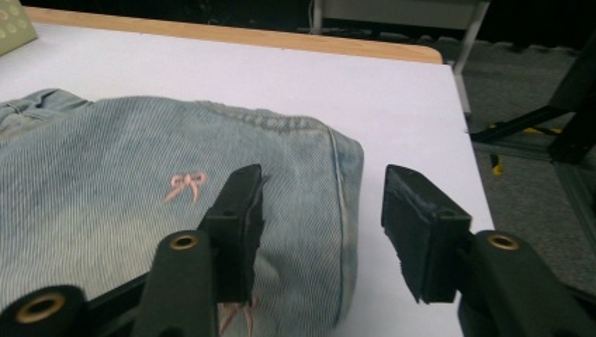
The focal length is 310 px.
(1) i need the depth for the spot at (42, 223)
Solution: 172 mm
(2) Who's closer to the camera, the spot at (546, 146) or the spot at (27, 280)?
Solution: The spot at (27, 280)
(3) What's the 3D distance the spot at (163, 225) to the spot at (470, 93)?
Solution: 1723 mm
(4) What's the spatial distance between the spot at (190, 188) and the spot at (546, 146)?
Solution: 1520 mm
